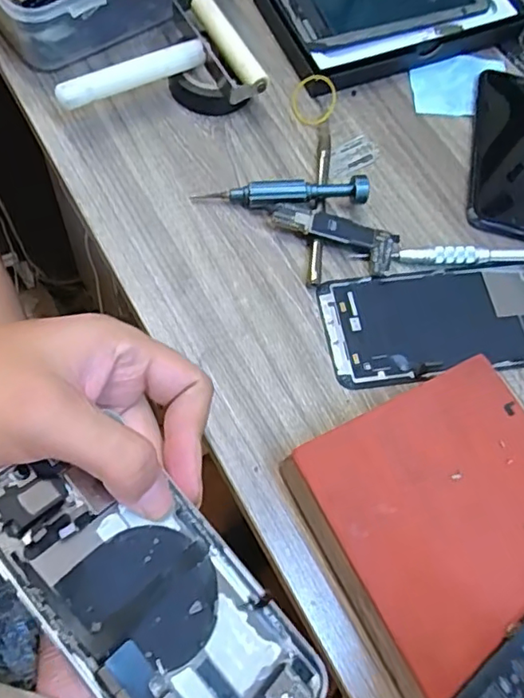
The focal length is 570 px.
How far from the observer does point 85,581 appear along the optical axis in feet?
0.690

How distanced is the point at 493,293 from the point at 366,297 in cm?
8.1

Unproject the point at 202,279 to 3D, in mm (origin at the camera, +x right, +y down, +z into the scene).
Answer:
(-36, -41, 338)

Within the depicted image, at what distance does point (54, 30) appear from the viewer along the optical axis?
1.156 ft

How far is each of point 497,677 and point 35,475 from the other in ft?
0.671

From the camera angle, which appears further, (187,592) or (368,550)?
(368,550)

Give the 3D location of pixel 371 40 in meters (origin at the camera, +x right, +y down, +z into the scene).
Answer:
(0.075, -0.212, 0.402)

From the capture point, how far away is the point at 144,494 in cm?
22.3

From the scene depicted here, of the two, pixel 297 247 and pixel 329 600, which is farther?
pixel 297 247

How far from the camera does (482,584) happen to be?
25.9 cm

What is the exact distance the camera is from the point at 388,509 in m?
0.267

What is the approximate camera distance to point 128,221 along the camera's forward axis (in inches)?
13.69

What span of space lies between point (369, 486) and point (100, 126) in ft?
0.909

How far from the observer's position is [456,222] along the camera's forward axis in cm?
37.9

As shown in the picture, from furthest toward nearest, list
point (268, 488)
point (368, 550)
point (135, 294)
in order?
point (135, 294)
point (268, 488)
point (368, 550)

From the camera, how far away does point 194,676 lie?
0.692ft

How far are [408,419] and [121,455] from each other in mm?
144

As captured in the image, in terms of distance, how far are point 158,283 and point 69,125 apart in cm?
12.6

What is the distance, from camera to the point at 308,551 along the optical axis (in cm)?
29.1

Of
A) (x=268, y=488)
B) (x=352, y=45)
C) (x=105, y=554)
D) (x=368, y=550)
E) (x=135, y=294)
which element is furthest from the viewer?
(x=352, y=45)

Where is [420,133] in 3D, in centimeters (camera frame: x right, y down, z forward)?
(10.8, -14.8, 40.3)

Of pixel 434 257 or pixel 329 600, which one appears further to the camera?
pixel 434 257

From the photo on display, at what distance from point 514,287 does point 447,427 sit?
0.127 meters
